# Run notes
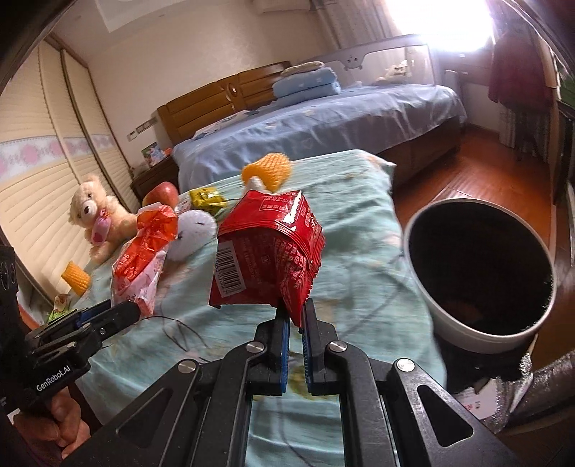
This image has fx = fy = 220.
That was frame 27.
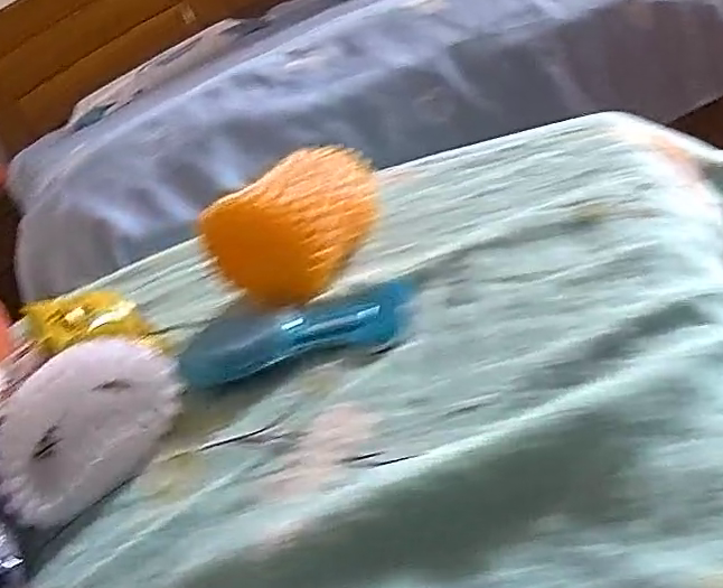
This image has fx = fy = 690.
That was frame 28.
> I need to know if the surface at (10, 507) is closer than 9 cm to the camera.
no
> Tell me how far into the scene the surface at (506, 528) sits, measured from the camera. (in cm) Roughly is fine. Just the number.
16
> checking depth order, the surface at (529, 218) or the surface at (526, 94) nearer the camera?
surface at (529, 218)
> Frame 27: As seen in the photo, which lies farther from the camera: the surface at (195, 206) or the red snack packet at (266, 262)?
surface at (195, 206)
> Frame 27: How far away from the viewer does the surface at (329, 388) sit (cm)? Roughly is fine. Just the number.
7
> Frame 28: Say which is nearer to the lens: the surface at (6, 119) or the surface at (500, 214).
surface at (500, 214)
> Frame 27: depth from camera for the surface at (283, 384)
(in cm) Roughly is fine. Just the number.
7
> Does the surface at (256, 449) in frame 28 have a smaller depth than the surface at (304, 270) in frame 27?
no
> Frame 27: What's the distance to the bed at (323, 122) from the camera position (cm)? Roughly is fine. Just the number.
64
